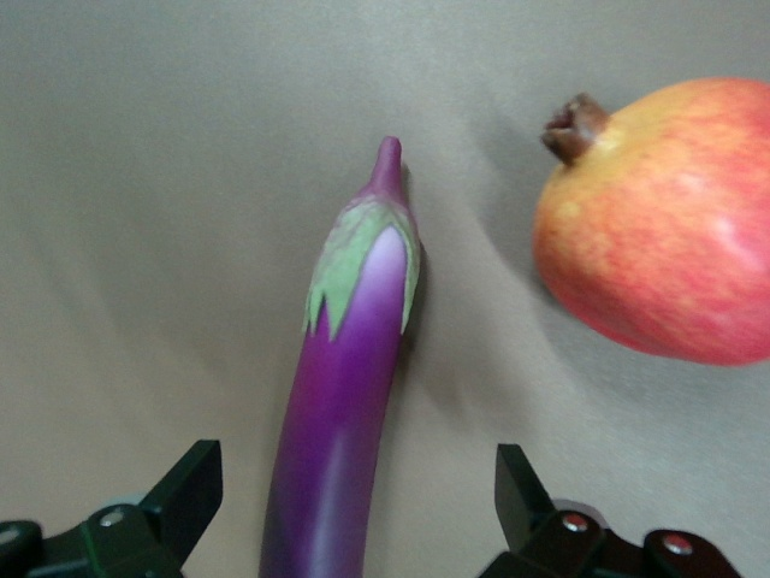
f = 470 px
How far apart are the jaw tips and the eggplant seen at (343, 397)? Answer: 35 millimetres
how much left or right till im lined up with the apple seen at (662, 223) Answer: Right: 71 millimetres
